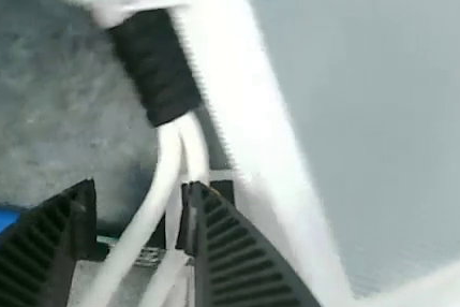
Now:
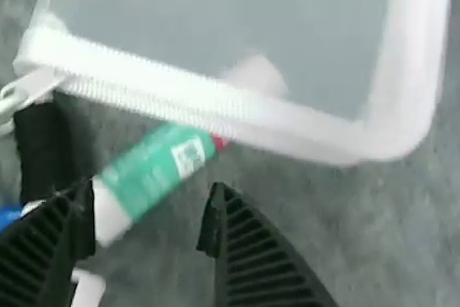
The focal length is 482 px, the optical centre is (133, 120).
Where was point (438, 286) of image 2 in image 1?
out of view
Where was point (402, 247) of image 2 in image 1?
out of view
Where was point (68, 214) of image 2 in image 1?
on the gripper
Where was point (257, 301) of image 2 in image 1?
on the gripper
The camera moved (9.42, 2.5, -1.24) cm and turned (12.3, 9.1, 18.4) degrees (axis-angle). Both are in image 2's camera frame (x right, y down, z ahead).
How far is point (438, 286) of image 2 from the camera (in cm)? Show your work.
Same point in image 1: out of view, so can't triangulate
Estimated depth ≈ 19.7 cm
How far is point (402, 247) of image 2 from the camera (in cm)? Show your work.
Same point in image 1: out of view, so can't triangulate
Estimated depth ≈ 19.5 cm
